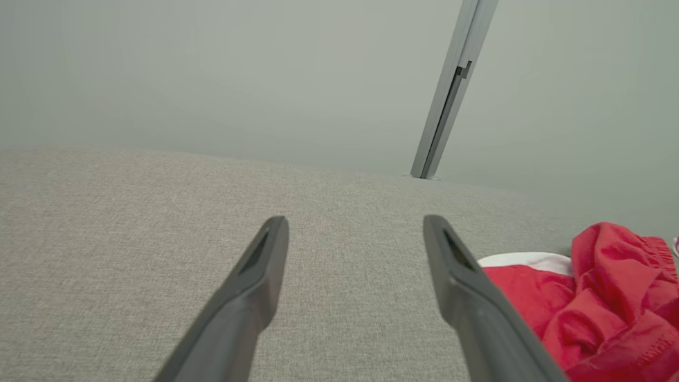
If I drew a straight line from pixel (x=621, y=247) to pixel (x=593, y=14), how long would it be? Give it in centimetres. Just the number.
60.5

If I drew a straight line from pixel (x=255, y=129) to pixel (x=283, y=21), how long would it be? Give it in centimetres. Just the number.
20.7

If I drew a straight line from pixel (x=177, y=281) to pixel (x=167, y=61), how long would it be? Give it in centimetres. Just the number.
51.3

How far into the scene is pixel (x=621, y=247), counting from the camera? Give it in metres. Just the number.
0.272

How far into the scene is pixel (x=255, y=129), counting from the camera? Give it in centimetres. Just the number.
69.2

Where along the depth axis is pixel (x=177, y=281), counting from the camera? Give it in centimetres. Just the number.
23.3

